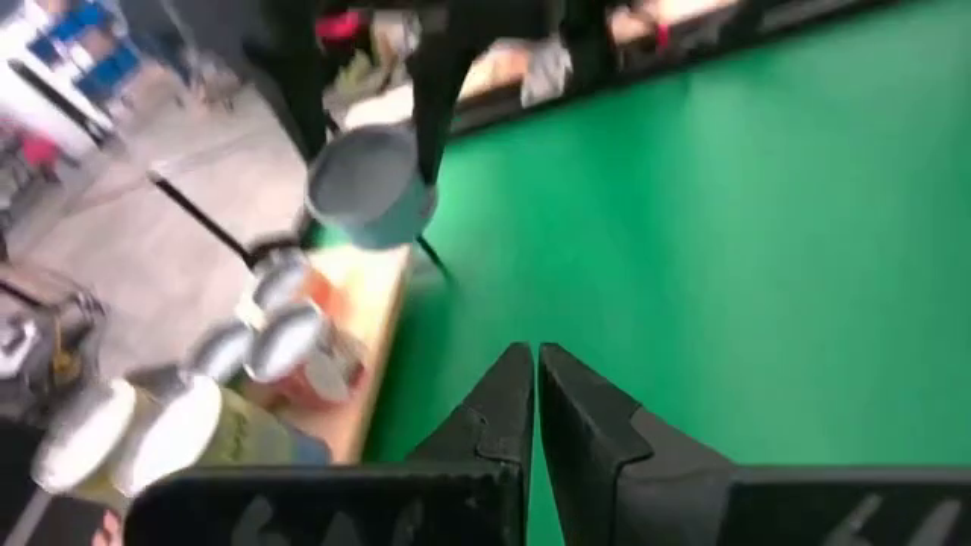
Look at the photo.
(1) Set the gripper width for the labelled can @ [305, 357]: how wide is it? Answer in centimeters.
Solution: 8
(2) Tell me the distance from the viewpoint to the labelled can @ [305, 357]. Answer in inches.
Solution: 13
